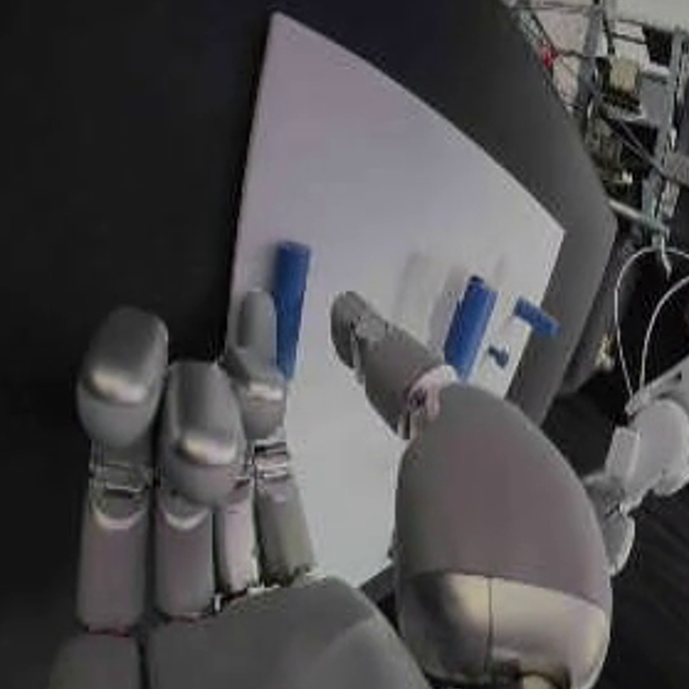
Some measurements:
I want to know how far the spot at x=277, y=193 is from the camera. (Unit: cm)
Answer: Roughly 13.3 cm.
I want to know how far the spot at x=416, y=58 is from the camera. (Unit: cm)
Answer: Roughly 15.1 cm.
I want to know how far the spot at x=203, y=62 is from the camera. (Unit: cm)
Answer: Roughly 9.8 cm.
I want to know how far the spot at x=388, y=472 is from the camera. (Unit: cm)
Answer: Roughly 28.7 cm.
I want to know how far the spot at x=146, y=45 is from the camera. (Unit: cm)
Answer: Roughly 8.4 cm.
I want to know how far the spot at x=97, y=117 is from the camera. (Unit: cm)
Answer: Roughly 8.3 cm.
